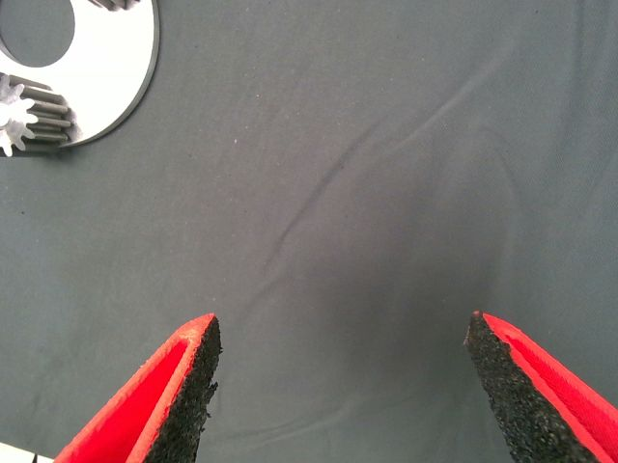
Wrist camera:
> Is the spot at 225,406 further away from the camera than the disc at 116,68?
Yes
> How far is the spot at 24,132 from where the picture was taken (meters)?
About 0.183 meters
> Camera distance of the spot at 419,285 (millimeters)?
About 230 millimeters
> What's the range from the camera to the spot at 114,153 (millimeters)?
About 220 millimeters
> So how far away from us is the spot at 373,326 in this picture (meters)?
About 0.236 meters
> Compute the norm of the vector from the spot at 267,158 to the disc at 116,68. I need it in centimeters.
About 9.7 centimeters
